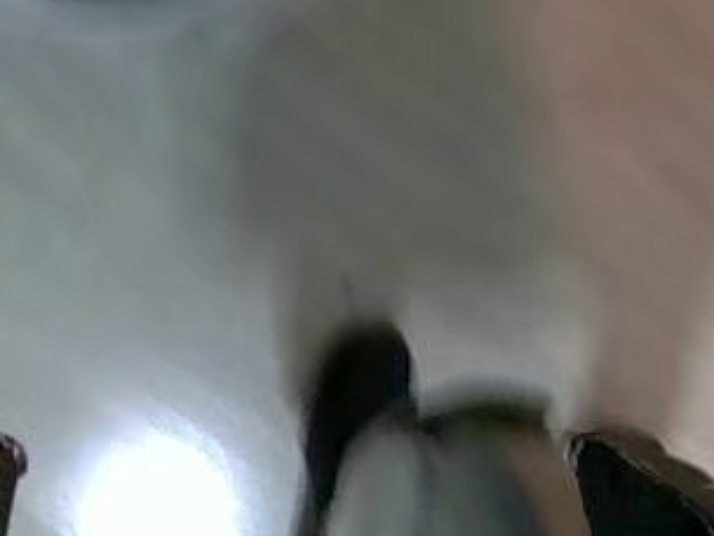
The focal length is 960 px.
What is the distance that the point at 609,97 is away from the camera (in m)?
0.633

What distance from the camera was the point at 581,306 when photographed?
634mm

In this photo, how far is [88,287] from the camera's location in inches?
23.28

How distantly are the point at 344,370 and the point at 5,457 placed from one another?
0.509m

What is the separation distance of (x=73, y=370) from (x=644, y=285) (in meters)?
0.369

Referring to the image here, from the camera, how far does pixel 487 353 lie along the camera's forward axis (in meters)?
0.622

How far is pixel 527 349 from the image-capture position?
0.627 m

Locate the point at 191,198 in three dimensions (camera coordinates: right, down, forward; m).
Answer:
(-0.101, -0.042, 0.580)

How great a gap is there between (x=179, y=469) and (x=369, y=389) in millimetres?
135

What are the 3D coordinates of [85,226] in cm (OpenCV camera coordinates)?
(-16.9, -2.6, 58.3)

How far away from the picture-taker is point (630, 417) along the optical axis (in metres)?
0.647

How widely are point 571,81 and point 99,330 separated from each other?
336 mm

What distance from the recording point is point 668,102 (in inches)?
25.26

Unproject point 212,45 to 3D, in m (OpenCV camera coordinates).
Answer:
(-0.088, -0.133, 0.579)

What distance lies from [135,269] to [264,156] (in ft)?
0.349

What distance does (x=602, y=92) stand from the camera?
0.632m

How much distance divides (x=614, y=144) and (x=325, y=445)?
0.866 ft

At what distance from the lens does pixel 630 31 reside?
0.636 metres
